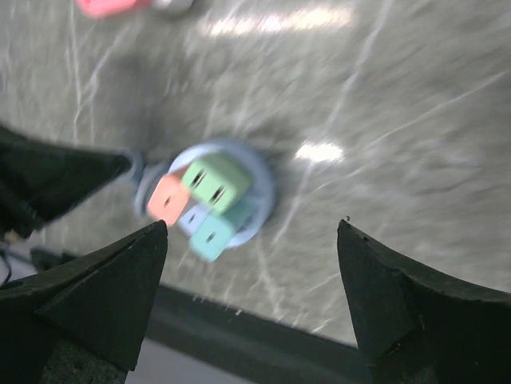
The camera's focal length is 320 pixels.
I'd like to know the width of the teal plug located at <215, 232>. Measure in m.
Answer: 0.026 m
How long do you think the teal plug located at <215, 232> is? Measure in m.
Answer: 0.057 m
